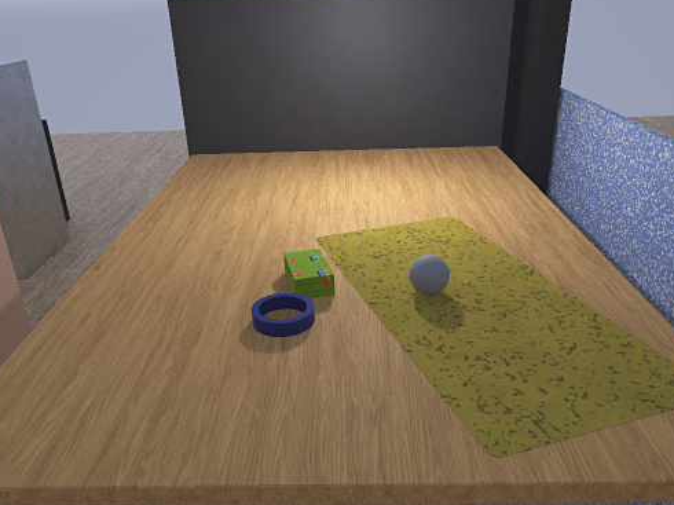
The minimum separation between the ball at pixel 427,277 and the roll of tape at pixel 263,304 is 17.1 centimeters.
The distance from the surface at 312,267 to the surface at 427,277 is 19.7 centimeters.
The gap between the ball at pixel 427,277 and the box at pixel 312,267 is 12.6 centimeters.
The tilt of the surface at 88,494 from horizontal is 88 degrees.
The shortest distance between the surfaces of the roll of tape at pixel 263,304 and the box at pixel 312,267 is 1.9 centimeters.
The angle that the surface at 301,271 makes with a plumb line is 89 degrees.
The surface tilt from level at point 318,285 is 90 degrees.
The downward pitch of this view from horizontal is 24 degrees.
